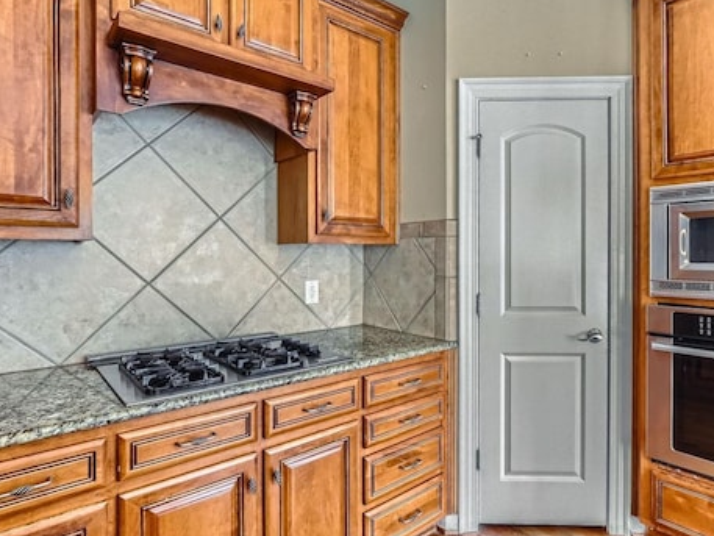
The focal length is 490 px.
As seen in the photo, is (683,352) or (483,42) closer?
(683,352)

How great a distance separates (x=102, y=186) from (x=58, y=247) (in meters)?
0.27

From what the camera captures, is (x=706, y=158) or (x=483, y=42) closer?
(x=706, y=158)

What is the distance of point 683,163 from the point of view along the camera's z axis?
1962 millimetres

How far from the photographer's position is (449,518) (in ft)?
7.49

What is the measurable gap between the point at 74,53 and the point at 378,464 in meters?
1.76

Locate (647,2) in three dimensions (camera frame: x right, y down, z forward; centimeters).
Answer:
(130, -118, 208)

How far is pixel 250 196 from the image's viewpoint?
91.5 inches

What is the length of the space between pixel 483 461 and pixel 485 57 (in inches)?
76.3

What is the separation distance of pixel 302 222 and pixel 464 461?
1363 millimetres

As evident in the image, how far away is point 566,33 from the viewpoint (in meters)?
2.22

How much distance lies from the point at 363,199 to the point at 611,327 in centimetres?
131

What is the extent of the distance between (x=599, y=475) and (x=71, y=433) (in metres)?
2.14

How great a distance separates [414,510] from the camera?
2.12 meters

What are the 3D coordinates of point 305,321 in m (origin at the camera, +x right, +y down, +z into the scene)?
(-0.26, 0.27, 2.54)

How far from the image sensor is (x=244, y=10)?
183 cm

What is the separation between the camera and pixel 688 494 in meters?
1.94

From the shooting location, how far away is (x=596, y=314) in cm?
218

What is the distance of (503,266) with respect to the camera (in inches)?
89.4

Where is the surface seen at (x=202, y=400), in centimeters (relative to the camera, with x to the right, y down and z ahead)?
(-45, 39, 148)
